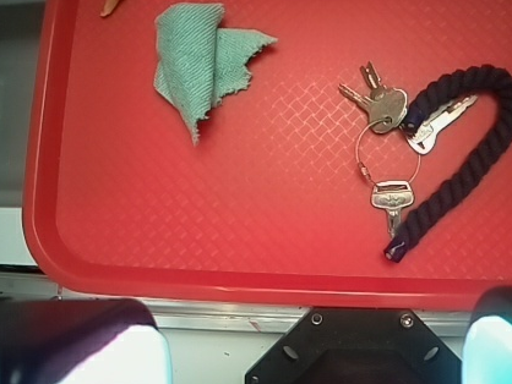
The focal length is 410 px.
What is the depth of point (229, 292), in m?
0.28
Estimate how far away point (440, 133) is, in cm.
29.3
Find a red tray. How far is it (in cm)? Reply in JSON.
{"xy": [295, 247], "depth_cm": 28.9}
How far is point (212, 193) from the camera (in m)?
0.29
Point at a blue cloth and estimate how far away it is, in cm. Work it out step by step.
Location: (201, 64)
Edges: (157, 19), (236, 92)
Apparent size = √((236 − 157)² + (92 − 19)²) = 108 px
Physical size ≈ 7.6 cm
Distance = focal length × physical size ÷ apparent size = 410 × 7.6 ÷ 108 = 28.9 cm
